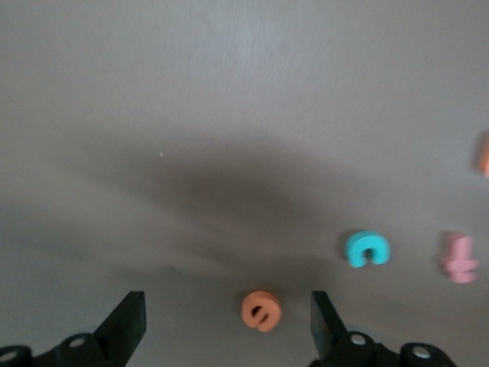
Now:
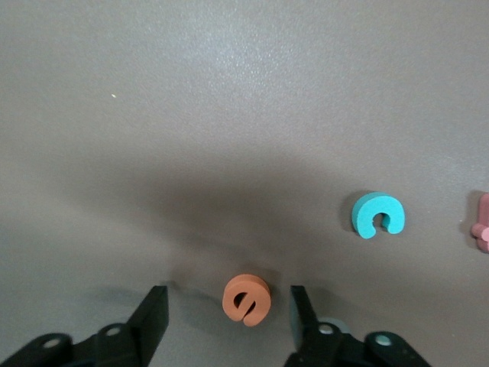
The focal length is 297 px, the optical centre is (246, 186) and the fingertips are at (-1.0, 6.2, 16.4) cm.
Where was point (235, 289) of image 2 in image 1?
[253, 303]
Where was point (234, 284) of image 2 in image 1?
[252, 299]
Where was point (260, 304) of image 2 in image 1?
[272, 316]
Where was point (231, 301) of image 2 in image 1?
[248, 311]
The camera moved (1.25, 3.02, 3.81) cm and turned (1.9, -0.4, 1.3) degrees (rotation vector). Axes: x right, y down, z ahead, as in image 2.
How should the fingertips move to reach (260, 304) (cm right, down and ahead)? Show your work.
Match in image 1: (272, 316)
Lens distortion: small
Corrected for the turn = (272, 316) rotated by (-1.9, 0.4, -1.3) degrees = (278, 327)
Disparity in y = 327 − 304 = 23 px
Pixels from centre = 327 − 186 = 141 px
Depth = (focal length × move down − pixels from centre × move ahead) / disparity = (297 × 3.02 − 141 × 3.81) / 23 = (896.94 − 537.21) / 23 = 359.73 / 23 = 15.6 cm
Right of the camera = (x − centre x) × depth / focal length = (260 − 246) × 15.6 / 297 = 0.7 cm
Down from the camera = (y − centre y) × depth / focal length = (304 − 186) × 15.6 / 297 = 6.2 cm
From the fingertips = (right, down, depth) − fingertips = (0.7, 6.2, 15.6) − (-1.0, 6.2, 16.4) = (1.7, 0.0, -0.8) cm
Between the fingers? yes
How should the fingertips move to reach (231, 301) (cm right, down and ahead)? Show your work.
Match in image 1: (248, 311)
Lens distortion: small
Corrected for the turn = (248, 311) rotated by (-1.9, 0.4, -1.3) degrees = (253, 323)
Disparity in x = 253 − 231 = 22 px
Pixels from centre = 253 − 246 = 7 px
Depth = (focal length × move right − pixels from centre × move ahead) / disparity = (297 × 1.25 − 7 × 3.81) / 22 = (371.25 − 26.67) / 22 = 344.58 / 22 = 15.7 cm
Right of the camera = (x − centre x) × depth / focal length = (231 − 246) × 15.7 / 297 = -0.8 cm
Down from the camera = (y − centre y) × depth / focal length = (301 − 186) × 15.7 / 297 = 6.1 cm
From the fingertips = (right, down, depth) − fingertips = (-0.8, 6.1, 15.7) − (-1.0, 6.2, 16.4) = (0.2, -0.1, -0.7) cm
Between the fingers? yes
